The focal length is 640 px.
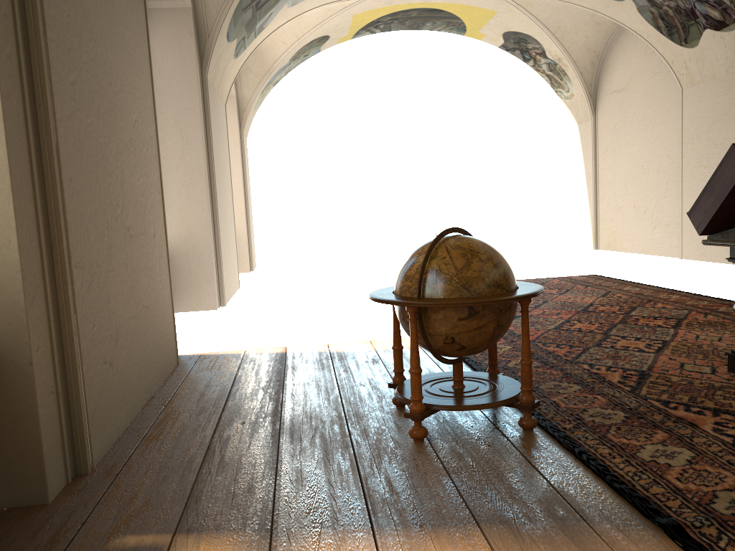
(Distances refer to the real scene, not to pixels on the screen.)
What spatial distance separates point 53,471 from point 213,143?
8959 mm

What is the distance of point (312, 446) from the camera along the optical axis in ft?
14.4

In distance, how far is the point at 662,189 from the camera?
55.5 feet

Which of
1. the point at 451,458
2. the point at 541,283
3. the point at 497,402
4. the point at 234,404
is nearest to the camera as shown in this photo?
the point at 451,458

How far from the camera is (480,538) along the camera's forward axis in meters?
3.05

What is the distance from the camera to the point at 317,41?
19147 mm

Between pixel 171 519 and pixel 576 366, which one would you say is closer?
pixel 171 519

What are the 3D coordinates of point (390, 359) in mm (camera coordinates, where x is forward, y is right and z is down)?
(6887, 252, 767)

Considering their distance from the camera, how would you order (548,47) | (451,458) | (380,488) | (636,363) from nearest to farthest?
(380,488)
(451,458)
(636,363)
(548,47)

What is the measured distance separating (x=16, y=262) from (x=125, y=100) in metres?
2.64

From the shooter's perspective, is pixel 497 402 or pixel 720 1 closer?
pixel 497 402

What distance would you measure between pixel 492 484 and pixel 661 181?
15.6m

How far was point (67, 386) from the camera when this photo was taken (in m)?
4.04

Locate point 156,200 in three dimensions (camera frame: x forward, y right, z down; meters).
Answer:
(6.66, -2.21, -0.92)

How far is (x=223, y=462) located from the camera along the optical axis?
13.8 ft

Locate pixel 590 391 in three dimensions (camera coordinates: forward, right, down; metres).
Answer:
(5.23, 1.83, 0.85)

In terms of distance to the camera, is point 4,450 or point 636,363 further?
point 636,363

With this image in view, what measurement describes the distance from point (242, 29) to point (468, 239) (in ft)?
33.1

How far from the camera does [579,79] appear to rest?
19805mm

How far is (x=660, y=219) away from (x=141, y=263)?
15082 mm

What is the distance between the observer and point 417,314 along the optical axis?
14.3 ft

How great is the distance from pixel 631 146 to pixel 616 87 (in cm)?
198

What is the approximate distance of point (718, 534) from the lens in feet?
9.58
